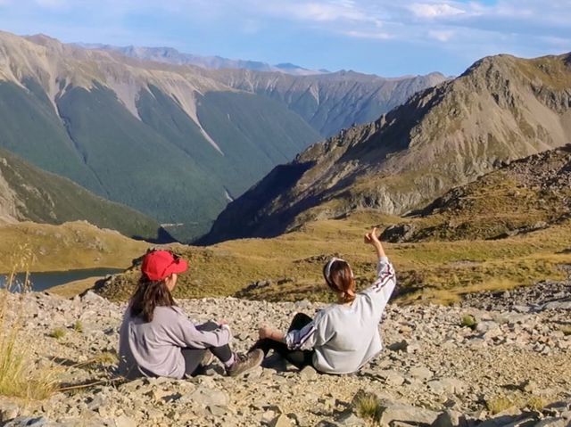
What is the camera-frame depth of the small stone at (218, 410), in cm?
798.8
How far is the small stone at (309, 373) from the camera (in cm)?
1011.7
